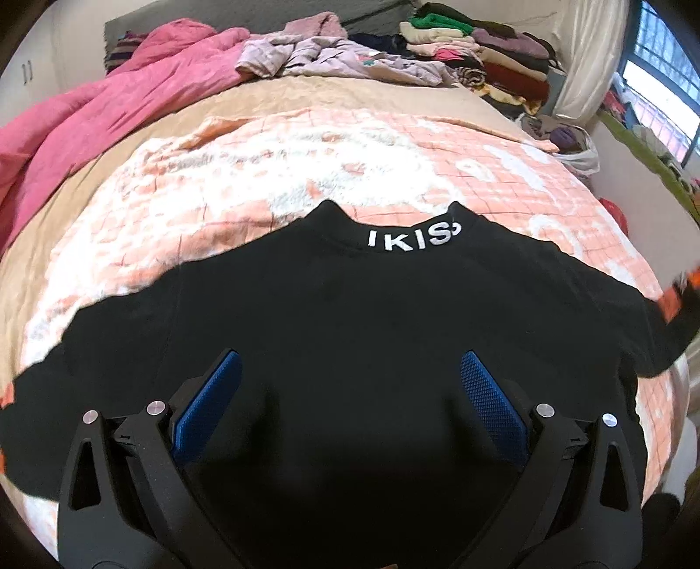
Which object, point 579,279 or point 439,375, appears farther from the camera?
point 579,279

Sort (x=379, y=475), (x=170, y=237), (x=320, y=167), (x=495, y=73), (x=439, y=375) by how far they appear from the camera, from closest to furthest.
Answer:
(x=379, y=475), (x=439, y=375), (x=170, y=237), (x=320, y=167), (x=495, y=73)

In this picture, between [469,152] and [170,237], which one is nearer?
[170,237]

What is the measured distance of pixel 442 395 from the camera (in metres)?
0.141

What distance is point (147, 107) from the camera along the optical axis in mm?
406

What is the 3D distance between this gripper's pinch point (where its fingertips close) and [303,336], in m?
0.036

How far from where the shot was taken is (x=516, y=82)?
105.5 centimetres

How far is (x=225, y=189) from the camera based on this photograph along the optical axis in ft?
0.851

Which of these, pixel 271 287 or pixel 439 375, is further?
pixel 271 287

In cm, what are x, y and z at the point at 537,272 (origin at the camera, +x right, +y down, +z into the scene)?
(17.7, -0.6, 20.9)

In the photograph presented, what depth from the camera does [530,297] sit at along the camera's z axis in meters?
0.193

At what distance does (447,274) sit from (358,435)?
0.135 m

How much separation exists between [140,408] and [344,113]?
0.494 metres

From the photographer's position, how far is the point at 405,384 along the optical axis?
0.143m

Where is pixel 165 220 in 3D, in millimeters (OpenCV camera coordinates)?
(-188, -60, 225)

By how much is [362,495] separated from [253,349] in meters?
0.102

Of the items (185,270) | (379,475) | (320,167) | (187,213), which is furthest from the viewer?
(320,167)

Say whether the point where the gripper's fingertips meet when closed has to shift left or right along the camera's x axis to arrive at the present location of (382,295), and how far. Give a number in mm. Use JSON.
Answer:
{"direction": "right", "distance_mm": 22}

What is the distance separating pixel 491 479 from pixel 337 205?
229mm

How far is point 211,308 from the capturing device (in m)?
0.160

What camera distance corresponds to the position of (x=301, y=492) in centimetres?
10.4

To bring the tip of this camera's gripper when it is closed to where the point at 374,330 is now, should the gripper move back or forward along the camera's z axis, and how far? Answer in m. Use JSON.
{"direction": "forward", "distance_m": 0.032}

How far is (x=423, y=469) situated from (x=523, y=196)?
0.369m

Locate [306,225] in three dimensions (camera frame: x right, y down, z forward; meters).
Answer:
(-0.034, -0.042, 0.204)

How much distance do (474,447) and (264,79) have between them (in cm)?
90.1

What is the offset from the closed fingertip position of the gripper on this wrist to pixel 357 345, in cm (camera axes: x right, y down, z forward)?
(0.5, 0.4, 2.4)

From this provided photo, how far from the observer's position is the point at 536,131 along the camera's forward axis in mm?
1017
